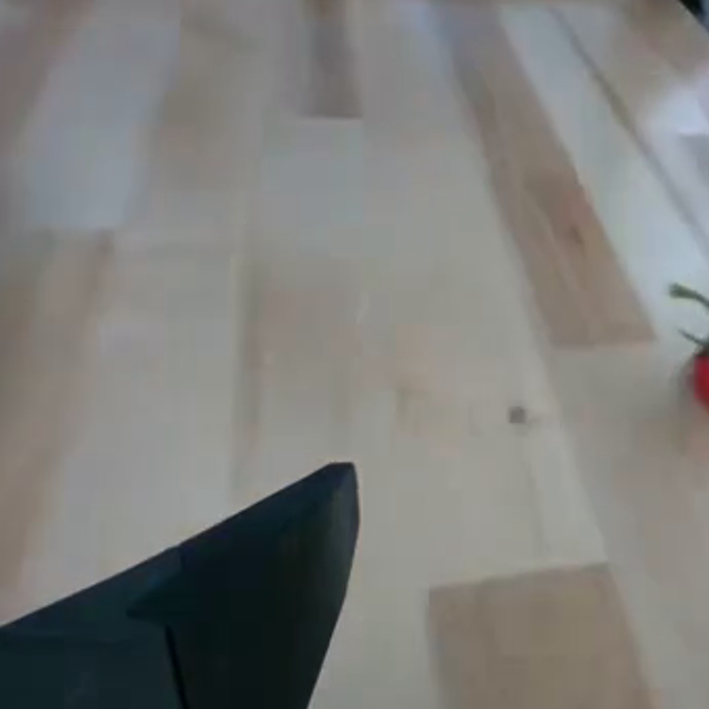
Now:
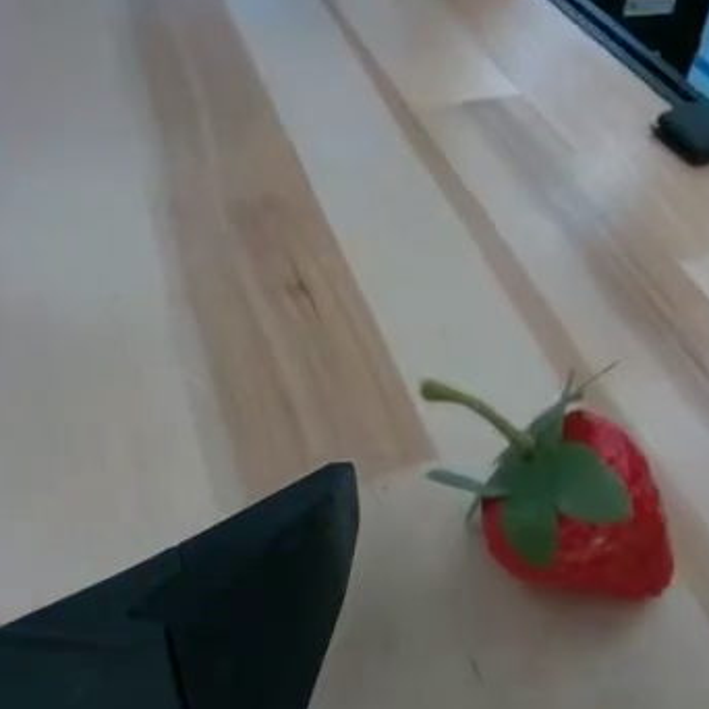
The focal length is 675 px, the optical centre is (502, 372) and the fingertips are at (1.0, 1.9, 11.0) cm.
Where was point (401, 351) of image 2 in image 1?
[639, 280]
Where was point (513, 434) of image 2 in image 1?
out of view
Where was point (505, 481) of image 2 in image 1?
out of view
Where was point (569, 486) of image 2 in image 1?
out of view
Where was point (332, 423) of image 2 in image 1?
[599, 310]
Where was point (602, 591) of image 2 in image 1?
out of view
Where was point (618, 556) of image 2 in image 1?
out of view
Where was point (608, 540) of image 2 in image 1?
out of view
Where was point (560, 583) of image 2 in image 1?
out of view
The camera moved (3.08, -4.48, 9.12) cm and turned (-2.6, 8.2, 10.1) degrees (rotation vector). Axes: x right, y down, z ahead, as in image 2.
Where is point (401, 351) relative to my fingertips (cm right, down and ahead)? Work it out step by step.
Match in image 1: (639, 280)
Lens distortion: small
Corrected for the turn = (639, 280) rotated by (2.6, -8.2, -10.1) degrees = (521, 236)
Disparity in x = 521 - 401 = 120 px
Pixels from centre = 521 - 502 = 19 px
Depth = (focal length * move right - pixels from centre * move ahead) / disparity = (675 * 3.08 - 19 * 9.12) / 120 = (2079 - 173.28) / 120 = 1905.72 / 120 = 15.9 cm
Right of the camera = (x - centre x) * depth / focal length = (401 - 502) * 15.9 / 675 = -2.4 cm
Down from the camera = (y - centre y) * depth / focal length = (351 - 372) * 15.9 / 675 = -0.5 cm
Offset = (right, down, depth) - fingertips = (-2.4, -0.5, 15.9) - (1.0, 1.9, 11.0) = (-3.4, -2.4, 4.9) cm
Would closing now pinch that exact spot? no
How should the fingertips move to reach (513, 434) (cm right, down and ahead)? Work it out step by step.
Match in image 1: out of view, so can't triangulate
Depth by eye ~ 11.4 cm
Right of the camera = (x - centre x) * depth / focal length = (513 - 502) * 11.4 / 675 = 0.2 cm
Down from the camera = (y - centre y) * depth / focal length = (434 - 372) * 11.4 / 675 = 1.0 cm
Offset = (right, down, depth) - fingertips = (0.2, 1.0, 11.4) - (1.0, 1.9, 11.0) = (-0.8, -0.9, 0.4) cm
Would closing now pinch that exact spot? maybe
